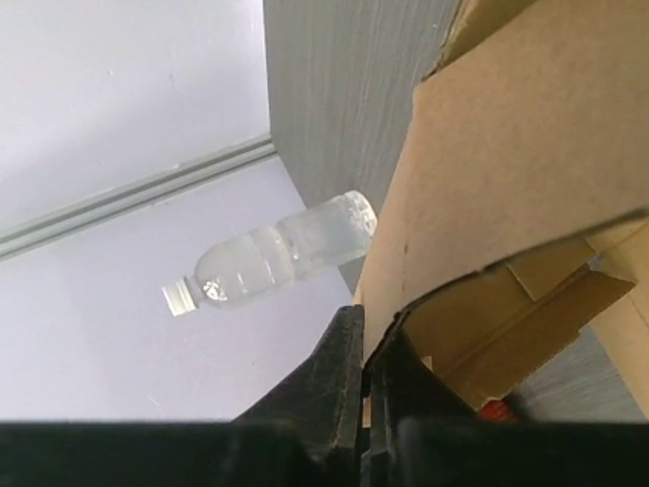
From the viewpoint of this photo, the point at (116, 178) is 87.9 centimeters away.
The picture puts the cardboard wall at (620, 89) at a depth of 6.6 centimeters.
The picture puts the point at (423, 257) at a depth of 9.5 centimeters.
The distance between the lens and the point at (643, 317) is 26.2 centimeters.
The real-world distance between the cardboard wall at (620, 89) and the point at (116, 178) is approximately 88.0 centimeters.
